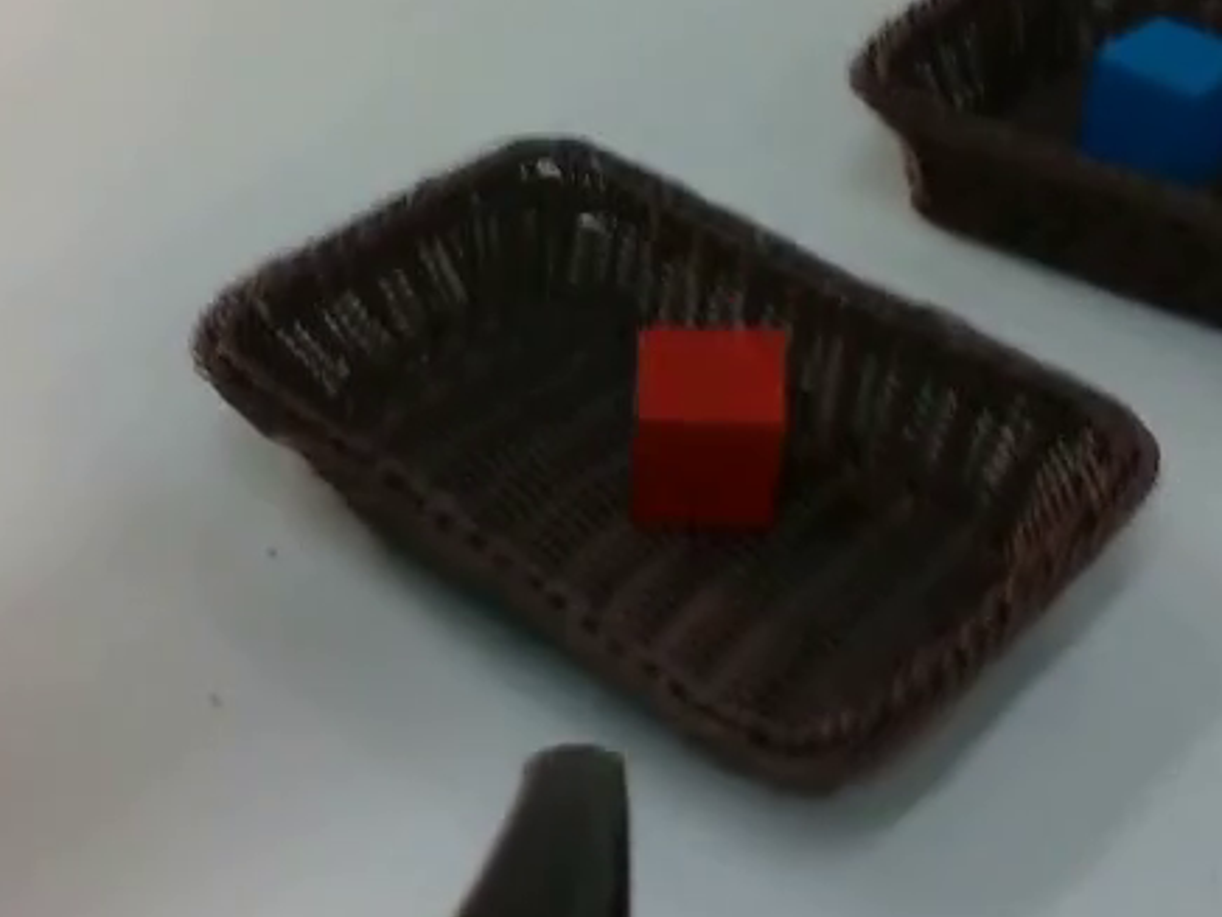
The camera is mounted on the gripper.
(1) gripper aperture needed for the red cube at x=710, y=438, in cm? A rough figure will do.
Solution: 5 cm
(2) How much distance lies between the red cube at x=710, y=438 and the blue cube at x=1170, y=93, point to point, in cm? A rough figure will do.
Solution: 28 cm
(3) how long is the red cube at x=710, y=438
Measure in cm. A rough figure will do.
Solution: 7 cm
